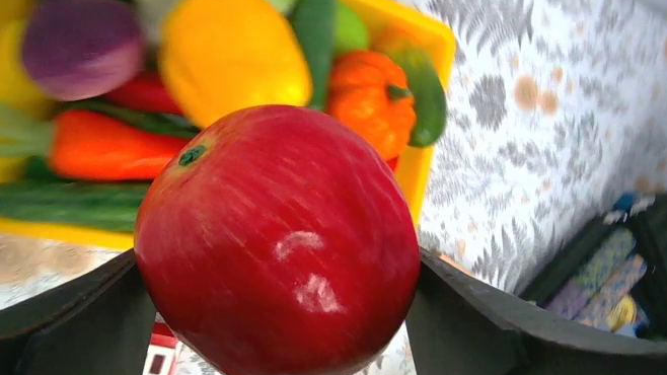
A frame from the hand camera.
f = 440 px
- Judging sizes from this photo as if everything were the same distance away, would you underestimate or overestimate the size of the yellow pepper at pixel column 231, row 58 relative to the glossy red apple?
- Underestimate
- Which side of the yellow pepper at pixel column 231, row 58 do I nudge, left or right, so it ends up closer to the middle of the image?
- Left
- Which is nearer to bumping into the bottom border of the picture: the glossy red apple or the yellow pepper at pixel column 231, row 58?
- The glossy red apple
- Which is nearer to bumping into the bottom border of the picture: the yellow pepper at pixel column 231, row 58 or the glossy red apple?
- The glossy red apple
